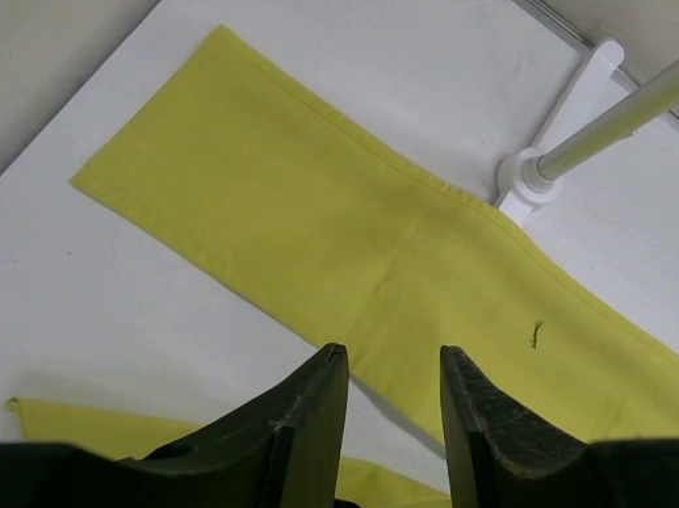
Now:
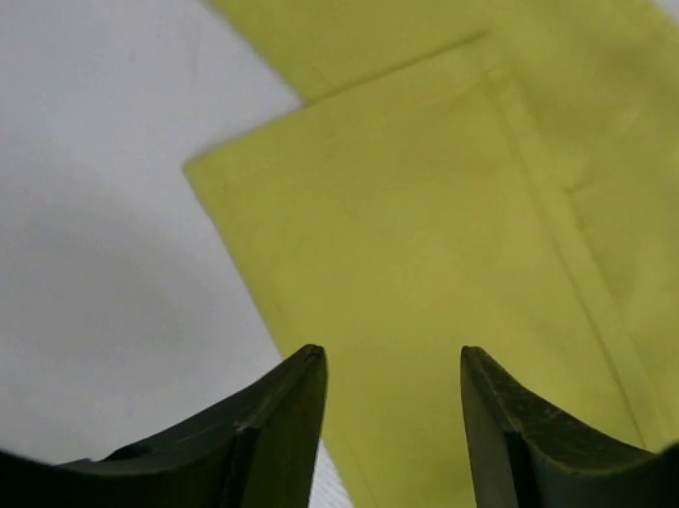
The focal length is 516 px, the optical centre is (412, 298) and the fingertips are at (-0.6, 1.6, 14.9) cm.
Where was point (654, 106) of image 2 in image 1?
[424, 222]
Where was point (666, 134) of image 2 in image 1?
[436, 238]
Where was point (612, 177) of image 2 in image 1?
[406, 270]
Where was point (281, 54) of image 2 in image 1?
[172, 235]
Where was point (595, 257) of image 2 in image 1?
[405, 325]
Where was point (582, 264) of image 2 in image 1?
[396, 330]
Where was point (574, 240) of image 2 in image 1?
[389, 316]
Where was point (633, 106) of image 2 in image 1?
[410, 224]
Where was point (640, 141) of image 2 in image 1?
[419, 245]
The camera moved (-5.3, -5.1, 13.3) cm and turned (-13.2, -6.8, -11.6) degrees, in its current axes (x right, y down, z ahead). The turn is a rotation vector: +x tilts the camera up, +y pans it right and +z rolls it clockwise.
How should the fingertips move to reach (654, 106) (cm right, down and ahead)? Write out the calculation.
Match in image 1: (424, 222)
Lens distortion: small
With the camera's turn undone = (424, 222) rotated by (13.2, 6.8, 11.6) degrees = (517, 104)
Shift in x = 517 - 654 = -137 px
Pixels from centre = 517 - 412 = 105 px
Depth = (focal length * move right - pixels from centre * move ahead) / shift = (516 * (-5.3) - 105 * 13.3) / (-137) = (-2734.8 - 1396.5) / (-137) = -4131.3 / (-137) = 30.2 cm
Right of the camera ~ 14.3 cm
Down from the camera ~ -11.3 cm
From the fingertips = (right, down, depth) - fingertips = (14.3, -11.3, 30.2) - (-0.6, 1.6, 14.9) = (14.9, -12.9, 15.3) cm
Is that point where the fingertips would close? no
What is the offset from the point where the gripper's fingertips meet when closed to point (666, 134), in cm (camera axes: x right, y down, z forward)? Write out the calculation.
Match in image 1: (436, 238)
Lens distortion: small
With the camera's turn undone = (436, 238) rotated by (13.2, 6.8, 11.6) degrees = (526, 124)
Shift in x = 526 - 666 = -140 px
Pixels from centre = 526 - 412 = 114 px
Depth = (focal length * move right - pixels from centre * move ahead) / shift = (516 * (-5.3) - 114 * 13.3) / (-140) = (-2734.8 - 1516.2) / (-140) = -4251 / (-140) = 30.4 cm
Right of the camera ~ 15.2 cm
Down from the camera ~ -9.8 cm
From the fingertips = (right, down, depth) - fingertips = (15.2, -9.8, 30.4) - (-0.6, 1.6, 14.9) = (15.8, -11.4, 15.5) cm
Is that point where the fingertips would close? no
